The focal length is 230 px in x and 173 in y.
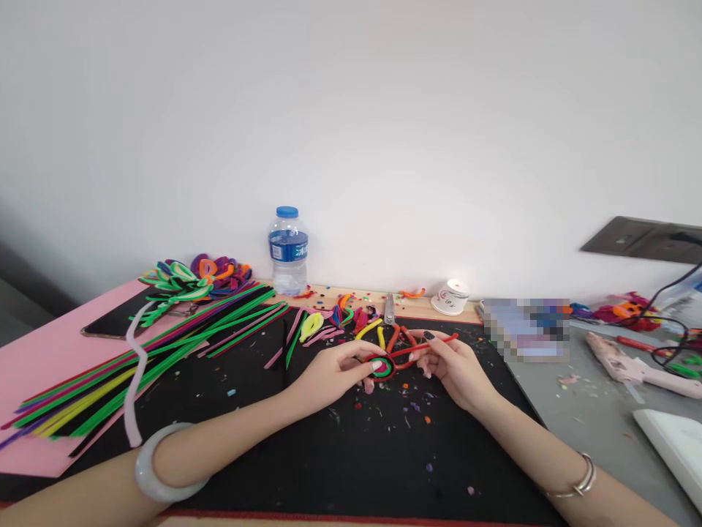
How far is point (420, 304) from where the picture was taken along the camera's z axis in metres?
0.49

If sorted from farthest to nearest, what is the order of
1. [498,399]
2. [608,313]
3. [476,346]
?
[608,313] → [476,346] → [498,399]

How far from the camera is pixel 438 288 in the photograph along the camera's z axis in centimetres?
49.0

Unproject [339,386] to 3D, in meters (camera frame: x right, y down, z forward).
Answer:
(-0.013, 0.188, 0.265)

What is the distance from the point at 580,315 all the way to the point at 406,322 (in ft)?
1.24

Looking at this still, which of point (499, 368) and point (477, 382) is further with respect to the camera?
point (499, 368)

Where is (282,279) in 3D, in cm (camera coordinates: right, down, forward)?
(-13.3, 4.2, 45.9)

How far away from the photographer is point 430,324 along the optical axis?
0.43 meters

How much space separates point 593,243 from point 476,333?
0.957 feet

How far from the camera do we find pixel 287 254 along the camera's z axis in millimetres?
385

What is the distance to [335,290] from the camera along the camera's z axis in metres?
0.50

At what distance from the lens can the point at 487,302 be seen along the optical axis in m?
0.44

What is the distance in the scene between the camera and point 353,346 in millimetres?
291

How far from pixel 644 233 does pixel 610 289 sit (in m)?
0.21

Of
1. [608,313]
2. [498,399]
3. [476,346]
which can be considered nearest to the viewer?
[498,399]

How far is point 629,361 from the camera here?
0.34 metres

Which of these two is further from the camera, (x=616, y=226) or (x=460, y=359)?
(x=616, y=226)

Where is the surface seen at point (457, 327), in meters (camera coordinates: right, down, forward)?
(0.202, 0.163, 0.423)

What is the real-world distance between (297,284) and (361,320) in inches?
6.27

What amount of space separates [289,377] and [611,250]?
59.2 centimetres

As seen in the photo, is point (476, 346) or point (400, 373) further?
point (476, 346)

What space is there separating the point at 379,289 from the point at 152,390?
38.6 centimetres

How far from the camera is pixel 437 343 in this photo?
29.7 centimetres
